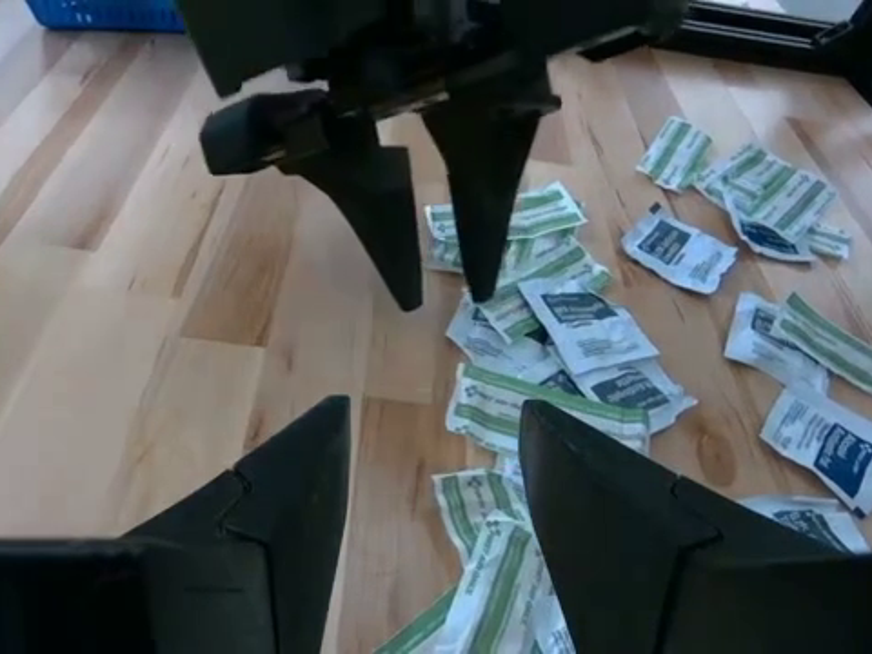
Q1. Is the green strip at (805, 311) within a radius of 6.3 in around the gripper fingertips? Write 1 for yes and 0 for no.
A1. 0

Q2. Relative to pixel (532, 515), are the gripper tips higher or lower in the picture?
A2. Higher.

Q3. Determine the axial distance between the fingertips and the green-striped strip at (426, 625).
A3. 2.0 in.

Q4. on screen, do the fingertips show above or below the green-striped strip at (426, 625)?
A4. Above.

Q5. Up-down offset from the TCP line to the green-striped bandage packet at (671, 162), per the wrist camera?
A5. Up: 1.1 in.

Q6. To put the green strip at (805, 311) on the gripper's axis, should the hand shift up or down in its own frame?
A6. Down.

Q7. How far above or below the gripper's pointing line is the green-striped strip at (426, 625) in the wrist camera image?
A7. Down: 4.0 in.

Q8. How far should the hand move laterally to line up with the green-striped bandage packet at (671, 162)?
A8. Right: 7.0 in.

